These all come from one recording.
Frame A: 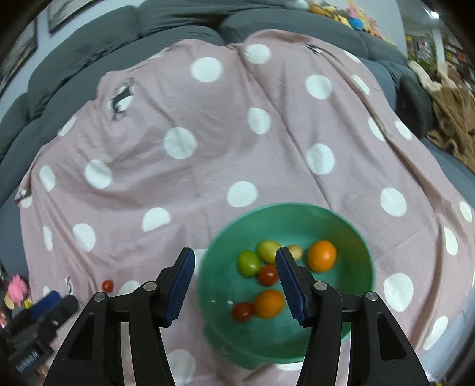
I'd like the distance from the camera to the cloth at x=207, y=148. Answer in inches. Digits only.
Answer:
15.2
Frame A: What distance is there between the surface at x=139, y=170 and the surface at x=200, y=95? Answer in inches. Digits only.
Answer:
8.0
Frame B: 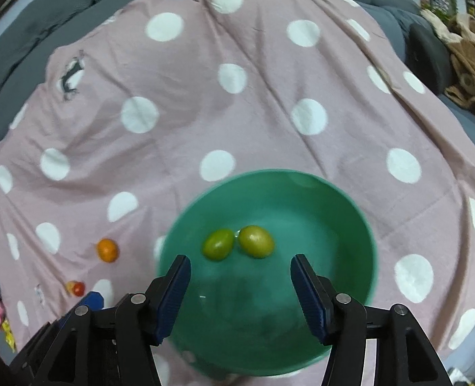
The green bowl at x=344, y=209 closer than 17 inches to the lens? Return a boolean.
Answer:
true
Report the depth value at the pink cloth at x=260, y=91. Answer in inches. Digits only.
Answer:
14.9
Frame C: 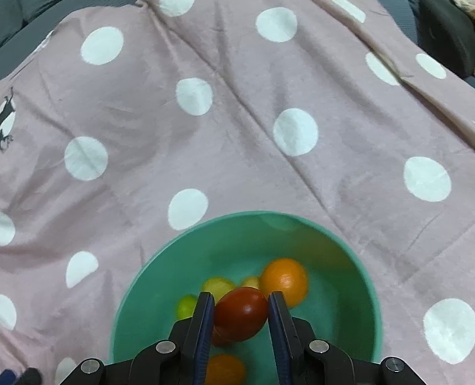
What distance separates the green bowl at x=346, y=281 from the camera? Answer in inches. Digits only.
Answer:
6.7
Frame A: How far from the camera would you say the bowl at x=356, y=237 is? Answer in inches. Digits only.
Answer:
7.4
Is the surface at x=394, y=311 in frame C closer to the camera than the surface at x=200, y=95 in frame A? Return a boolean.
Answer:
true
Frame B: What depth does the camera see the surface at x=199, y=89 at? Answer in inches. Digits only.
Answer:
14.0
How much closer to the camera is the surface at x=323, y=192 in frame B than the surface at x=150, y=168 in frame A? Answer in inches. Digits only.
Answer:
5.7
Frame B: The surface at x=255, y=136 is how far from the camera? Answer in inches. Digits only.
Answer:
15.3
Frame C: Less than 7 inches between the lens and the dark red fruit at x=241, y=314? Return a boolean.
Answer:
true
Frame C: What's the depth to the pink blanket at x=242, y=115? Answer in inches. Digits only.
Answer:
15.0
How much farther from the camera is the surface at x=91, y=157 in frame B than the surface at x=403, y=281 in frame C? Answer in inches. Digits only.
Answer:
4.2
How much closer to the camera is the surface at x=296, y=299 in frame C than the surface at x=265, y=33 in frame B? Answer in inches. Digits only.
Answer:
5.0
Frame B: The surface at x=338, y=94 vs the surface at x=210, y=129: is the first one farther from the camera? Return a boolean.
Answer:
false
